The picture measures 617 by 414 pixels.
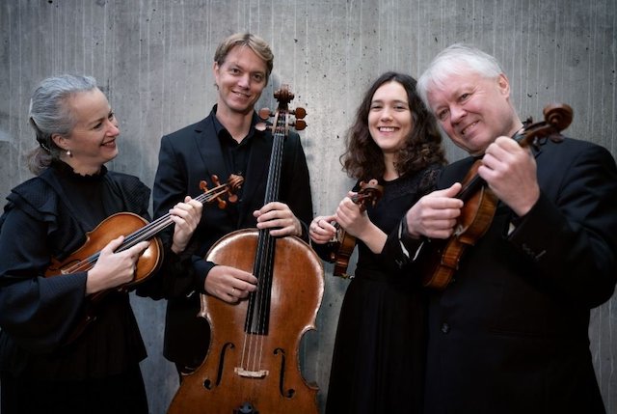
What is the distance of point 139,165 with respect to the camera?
2707 mm

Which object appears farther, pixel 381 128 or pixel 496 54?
pixel 496 54

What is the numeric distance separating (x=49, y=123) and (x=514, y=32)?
2.25 metres

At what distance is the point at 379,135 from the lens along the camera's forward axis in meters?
1.97

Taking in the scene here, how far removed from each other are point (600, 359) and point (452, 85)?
1.97 m

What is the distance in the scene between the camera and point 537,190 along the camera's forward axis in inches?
40.4

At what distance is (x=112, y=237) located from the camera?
5.30 feet

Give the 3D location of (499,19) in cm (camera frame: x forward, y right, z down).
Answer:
(255, 100, -98)

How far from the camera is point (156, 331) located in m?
2.73

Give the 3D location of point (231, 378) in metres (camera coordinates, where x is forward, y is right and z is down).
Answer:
(1.58, -0.25, 0.55)

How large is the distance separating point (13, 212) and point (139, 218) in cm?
40

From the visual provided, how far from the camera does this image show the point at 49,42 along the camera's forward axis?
2713mm

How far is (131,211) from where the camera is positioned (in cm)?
180

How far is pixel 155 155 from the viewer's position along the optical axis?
2.71 meters

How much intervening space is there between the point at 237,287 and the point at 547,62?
203 centimetres

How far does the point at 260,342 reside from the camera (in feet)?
5.32

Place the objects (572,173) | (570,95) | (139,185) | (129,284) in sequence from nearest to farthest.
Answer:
1. (572,173)
2. (129,284)
3. (139,185)
4. (570,95)

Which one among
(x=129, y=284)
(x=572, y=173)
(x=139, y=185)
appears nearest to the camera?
(x=572, y=173)

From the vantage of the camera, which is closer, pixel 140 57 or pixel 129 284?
pixel 129 284

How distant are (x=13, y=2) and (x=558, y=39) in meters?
2.96

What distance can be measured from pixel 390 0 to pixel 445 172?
4.43 ft

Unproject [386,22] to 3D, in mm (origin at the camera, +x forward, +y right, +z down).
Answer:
(2584, 411, -976)

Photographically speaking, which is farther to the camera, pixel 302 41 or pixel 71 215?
pixel 302 41
